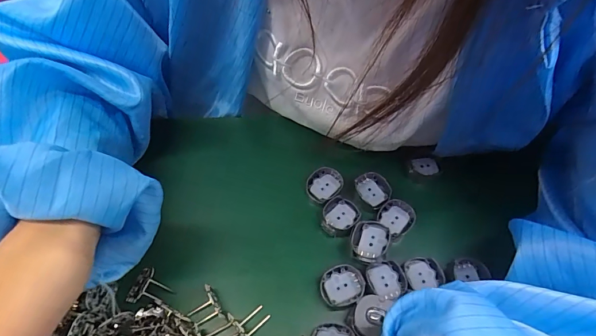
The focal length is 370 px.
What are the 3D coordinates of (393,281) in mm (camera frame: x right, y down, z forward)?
(64, 75, 243)

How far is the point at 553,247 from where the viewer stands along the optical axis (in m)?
0.187

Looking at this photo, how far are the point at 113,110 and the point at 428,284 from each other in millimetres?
250

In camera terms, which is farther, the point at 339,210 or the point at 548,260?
the point at 339,210

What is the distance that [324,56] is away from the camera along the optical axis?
249mm

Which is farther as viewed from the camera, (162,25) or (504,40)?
(162,25)

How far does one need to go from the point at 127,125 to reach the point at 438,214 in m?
0.243

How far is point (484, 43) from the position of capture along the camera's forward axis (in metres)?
0.175

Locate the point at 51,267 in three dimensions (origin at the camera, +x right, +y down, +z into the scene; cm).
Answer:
(-9.4, 3.8, 14.1)

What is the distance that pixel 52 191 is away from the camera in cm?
15.7

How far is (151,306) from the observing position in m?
0.233

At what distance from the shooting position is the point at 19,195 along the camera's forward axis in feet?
0.495

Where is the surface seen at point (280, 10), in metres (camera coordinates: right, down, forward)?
(-0.011, -0.099, 0.232)

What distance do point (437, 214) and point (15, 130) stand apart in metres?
0.288

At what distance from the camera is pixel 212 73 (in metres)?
0.294

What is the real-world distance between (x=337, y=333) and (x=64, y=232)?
16.0 centimetres

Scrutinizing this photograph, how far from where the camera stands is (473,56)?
0.601 ft

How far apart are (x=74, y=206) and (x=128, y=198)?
2.2 cm

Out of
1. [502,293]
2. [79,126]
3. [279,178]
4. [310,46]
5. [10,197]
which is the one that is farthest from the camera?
[279,178]

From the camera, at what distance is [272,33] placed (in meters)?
0.246

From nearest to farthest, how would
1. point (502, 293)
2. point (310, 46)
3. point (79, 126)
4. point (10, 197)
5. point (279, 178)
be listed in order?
point (10, 197) → point (502, 293) → point (79, 126) → point (310, 46) → point (279, 178)

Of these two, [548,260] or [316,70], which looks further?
[316,70]

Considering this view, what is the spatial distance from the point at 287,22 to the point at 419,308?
0.602ft
